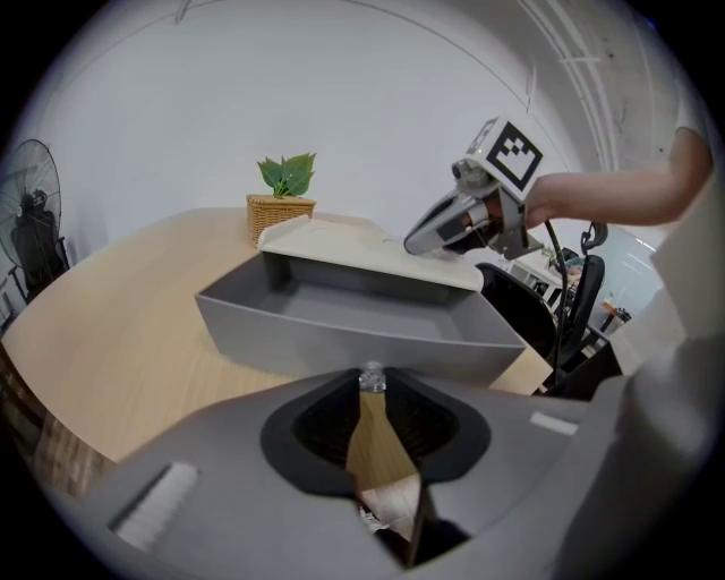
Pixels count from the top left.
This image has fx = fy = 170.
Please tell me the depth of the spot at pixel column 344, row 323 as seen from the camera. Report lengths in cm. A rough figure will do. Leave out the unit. 17
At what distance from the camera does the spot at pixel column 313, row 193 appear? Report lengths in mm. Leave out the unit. 806
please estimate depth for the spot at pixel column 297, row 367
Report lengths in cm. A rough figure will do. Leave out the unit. 11
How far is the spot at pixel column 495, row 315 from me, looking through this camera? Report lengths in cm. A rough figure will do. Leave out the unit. 13
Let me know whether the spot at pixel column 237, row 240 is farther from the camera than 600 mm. No.
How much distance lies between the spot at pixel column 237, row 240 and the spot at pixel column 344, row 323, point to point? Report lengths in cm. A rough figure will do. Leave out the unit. 35
